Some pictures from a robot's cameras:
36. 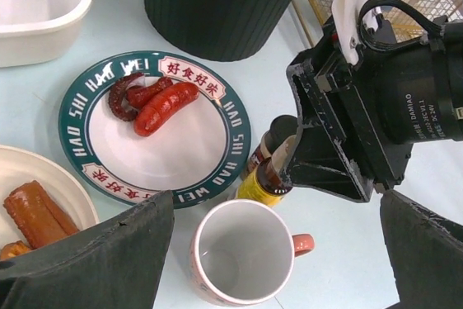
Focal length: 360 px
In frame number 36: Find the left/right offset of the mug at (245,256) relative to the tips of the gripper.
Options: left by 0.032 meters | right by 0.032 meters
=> left by 0.032 meters
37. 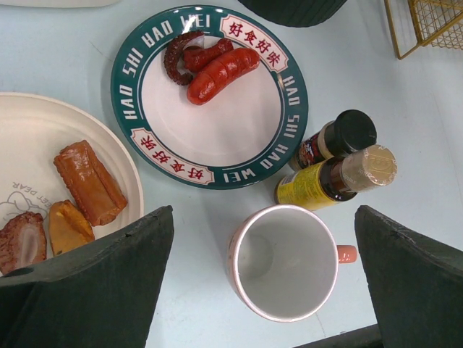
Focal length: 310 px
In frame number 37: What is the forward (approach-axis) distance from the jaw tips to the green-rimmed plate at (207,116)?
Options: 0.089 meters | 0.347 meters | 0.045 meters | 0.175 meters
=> 0.175 meters
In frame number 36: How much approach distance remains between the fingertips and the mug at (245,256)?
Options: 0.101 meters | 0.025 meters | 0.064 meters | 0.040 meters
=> 0.064 meters
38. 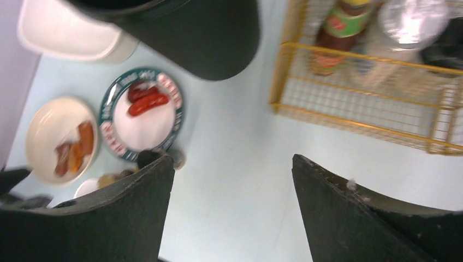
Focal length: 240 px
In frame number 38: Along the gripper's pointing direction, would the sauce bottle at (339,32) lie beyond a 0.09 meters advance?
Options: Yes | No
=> Yes
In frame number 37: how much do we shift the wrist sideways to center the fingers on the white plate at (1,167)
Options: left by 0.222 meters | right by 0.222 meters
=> left by 0.222 meters
